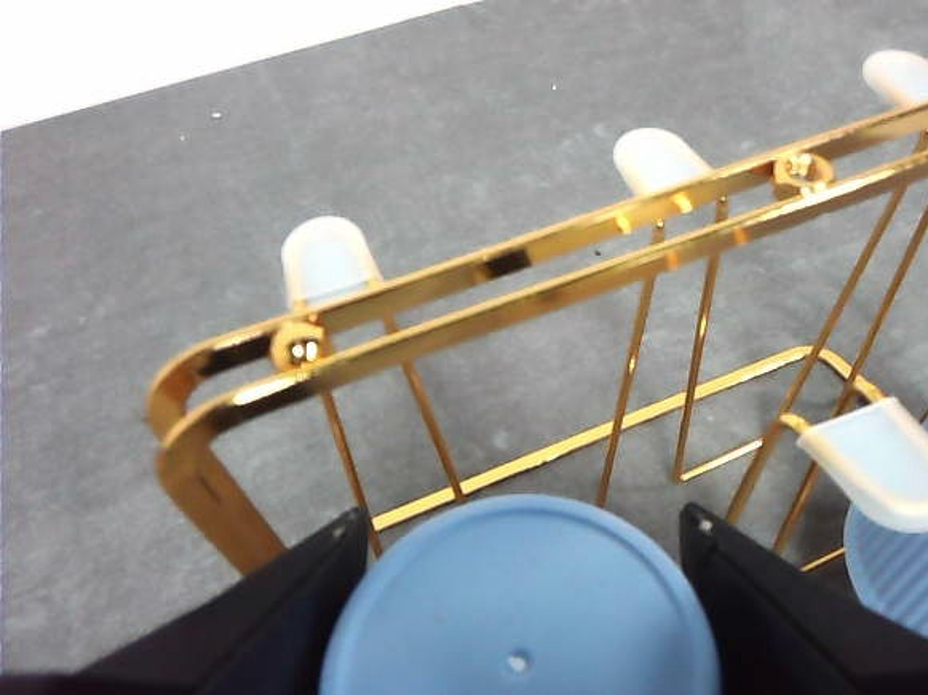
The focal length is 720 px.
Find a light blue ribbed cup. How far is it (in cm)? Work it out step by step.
Location: (523, 631)
Opposite edges: (336, 631), (709, 631)
Span in pixels = 709 - 336 = 373 px
Real span ≈ 5.0 cm
Depth = focal length × real span / span in pixels = 720 × 5.0 / 373 = 9.7 cm
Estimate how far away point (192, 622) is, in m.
0.090
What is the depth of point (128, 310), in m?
0.368
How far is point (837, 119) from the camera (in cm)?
43.8
